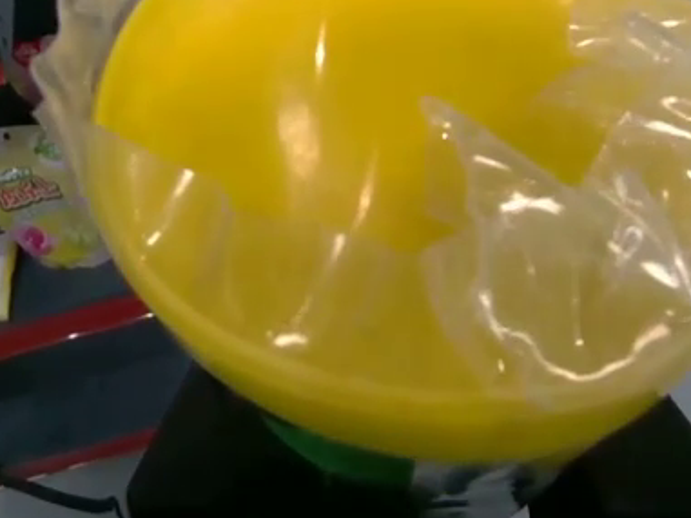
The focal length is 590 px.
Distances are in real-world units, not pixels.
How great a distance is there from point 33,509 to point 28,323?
0.52 metres

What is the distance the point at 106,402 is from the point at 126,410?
0.134 feet

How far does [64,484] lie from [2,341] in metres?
0.48

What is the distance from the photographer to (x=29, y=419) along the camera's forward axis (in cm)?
109.5

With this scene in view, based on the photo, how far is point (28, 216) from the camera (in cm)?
70.0

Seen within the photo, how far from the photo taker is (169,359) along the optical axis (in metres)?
1.12

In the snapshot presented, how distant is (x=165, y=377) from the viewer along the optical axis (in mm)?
1111

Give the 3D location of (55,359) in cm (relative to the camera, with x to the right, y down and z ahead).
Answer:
(-54.7, 18.9, 113.0)

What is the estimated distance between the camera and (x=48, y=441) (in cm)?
108.0

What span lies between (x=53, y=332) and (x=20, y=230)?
139 millimetres

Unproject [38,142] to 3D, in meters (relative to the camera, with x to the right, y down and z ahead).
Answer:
(-0.333, -0.127, 0.642)

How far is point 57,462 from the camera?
1098mm

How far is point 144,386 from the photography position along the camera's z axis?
43.68 inches

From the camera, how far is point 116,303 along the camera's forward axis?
2.515ft
